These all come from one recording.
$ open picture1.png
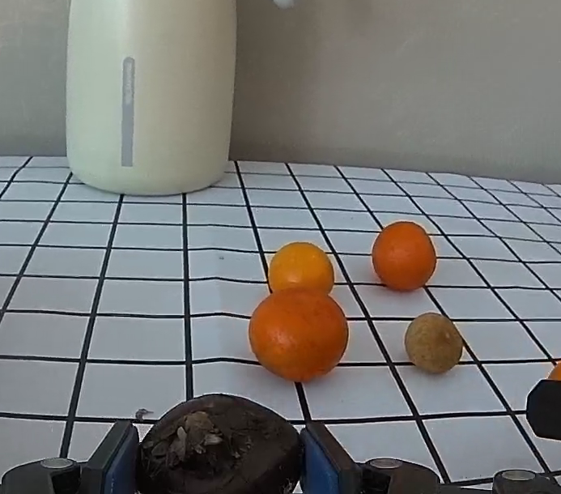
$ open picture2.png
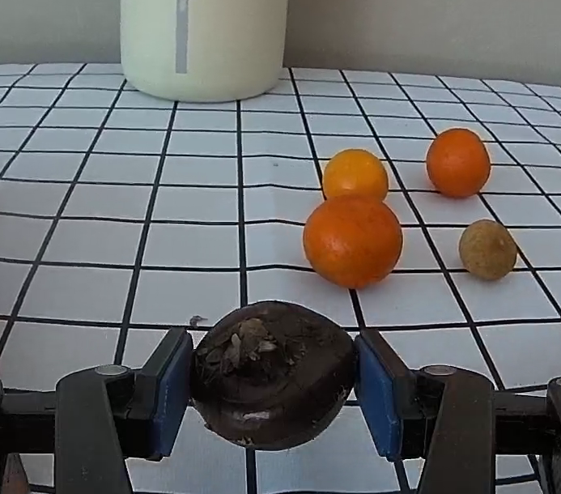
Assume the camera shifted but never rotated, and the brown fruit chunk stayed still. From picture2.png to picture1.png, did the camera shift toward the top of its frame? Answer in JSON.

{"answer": "yes"}

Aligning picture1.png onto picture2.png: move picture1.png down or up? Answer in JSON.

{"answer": "up"}

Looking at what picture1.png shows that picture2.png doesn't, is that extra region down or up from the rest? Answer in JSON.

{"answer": "up"}

